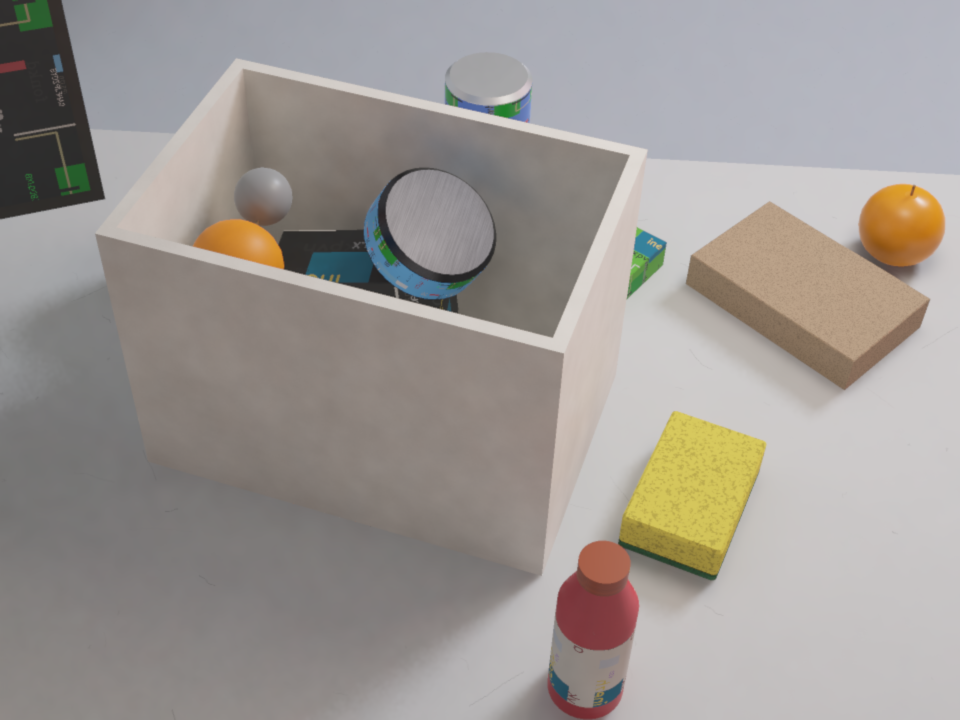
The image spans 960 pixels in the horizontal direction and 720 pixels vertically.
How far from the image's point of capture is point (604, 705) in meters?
0.864

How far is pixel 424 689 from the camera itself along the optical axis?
88.4 cm

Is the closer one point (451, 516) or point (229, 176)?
point (451, 516)

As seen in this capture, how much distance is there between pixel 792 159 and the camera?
7.931 ft

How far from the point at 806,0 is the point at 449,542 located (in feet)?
6.952

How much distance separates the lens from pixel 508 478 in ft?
2.900

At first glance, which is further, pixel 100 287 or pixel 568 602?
pixel 100 287

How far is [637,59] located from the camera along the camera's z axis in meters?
2.617

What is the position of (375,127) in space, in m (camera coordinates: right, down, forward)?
(-0.073, -0.163, 0.970)

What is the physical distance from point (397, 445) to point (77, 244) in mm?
422

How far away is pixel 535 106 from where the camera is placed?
2.506m

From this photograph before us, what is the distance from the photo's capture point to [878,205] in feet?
3.749

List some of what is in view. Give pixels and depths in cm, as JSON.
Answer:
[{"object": "box", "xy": [807, 293], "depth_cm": 109.9}, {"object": "can", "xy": [429, 233], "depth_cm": 90.1}]

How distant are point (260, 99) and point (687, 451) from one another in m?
0.395

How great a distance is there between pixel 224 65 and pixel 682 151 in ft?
2.829

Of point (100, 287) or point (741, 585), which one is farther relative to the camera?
point (100, 287)

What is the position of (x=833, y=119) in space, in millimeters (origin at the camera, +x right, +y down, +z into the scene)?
(640, -435, 2501)

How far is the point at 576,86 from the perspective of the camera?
2.552m
